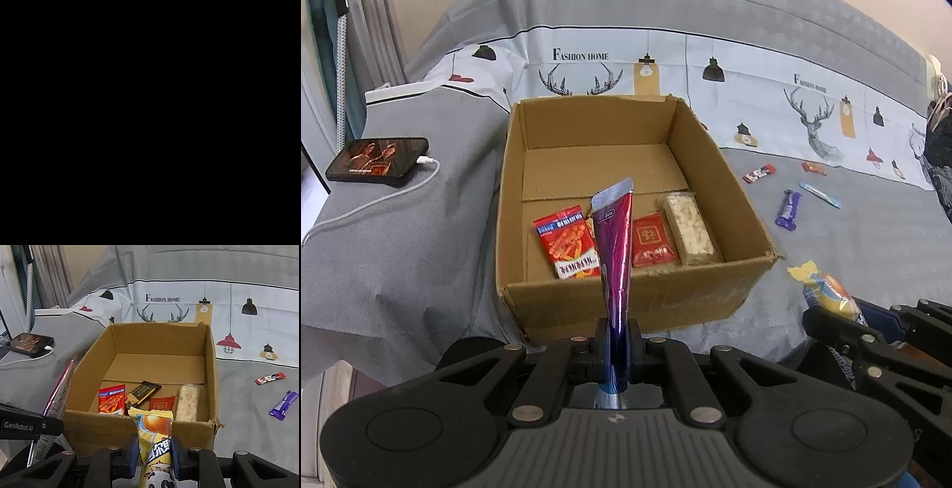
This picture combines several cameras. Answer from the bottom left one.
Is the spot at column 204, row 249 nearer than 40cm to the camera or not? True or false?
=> false
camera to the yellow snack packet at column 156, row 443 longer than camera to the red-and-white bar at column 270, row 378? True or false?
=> false
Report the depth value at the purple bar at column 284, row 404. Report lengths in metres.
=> 0.402m
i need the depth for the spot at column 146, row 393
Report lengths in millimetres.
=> 459mm
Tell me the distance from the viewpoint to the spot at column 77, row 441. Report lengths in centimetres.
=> 35.8cm
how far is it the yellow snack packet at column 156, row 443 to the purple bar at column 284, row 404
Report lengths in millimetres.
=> 413mm
